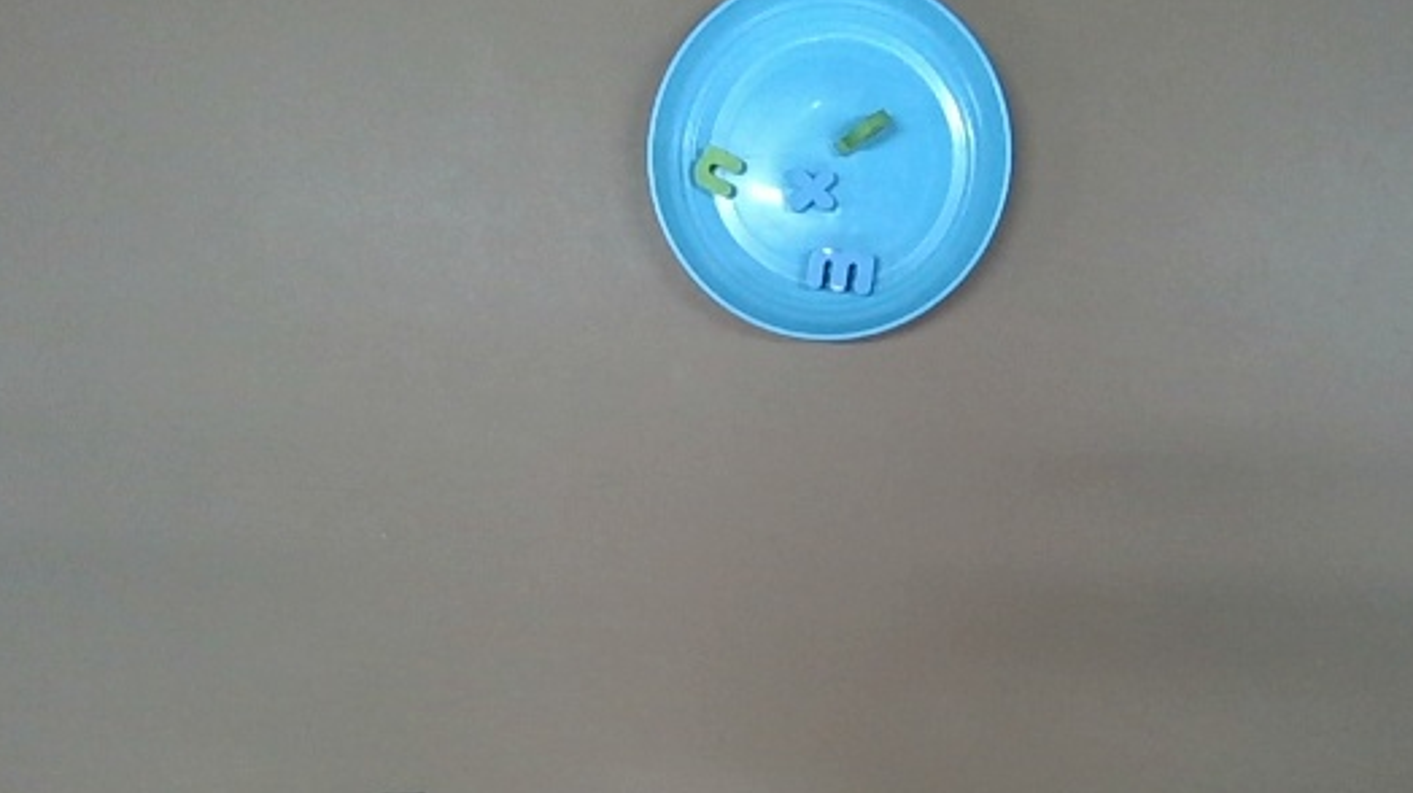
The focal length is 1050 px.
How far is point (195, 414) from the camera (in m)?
0.63
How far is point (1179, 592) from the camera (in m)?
0.62
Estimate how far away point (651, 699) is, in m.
0.64
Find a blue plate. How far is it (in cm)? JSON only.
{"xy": [829, 144], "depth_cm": 58.8}
